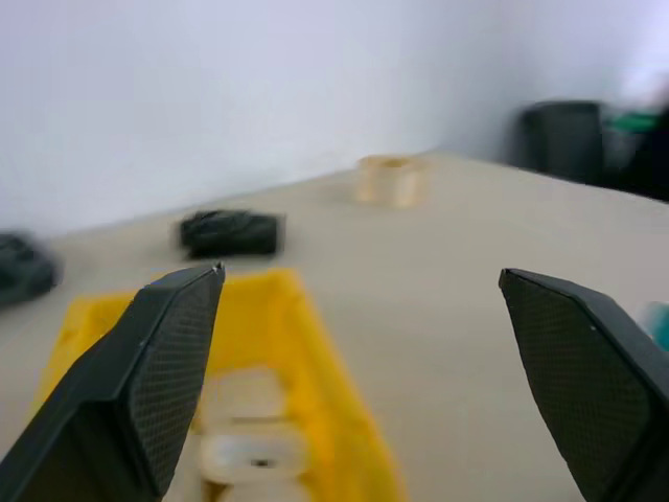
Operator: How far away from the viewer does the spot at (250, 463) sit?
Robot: 19.7cm
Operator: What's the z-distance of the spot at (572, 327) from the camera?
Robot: 7.3cm
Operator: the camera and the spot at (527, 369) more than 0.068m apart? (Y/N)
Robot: Y
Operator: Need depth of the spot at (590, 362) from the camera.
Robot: 6.9cm
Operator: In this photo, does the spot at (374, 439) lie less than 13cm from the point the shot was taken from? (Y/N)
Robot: N
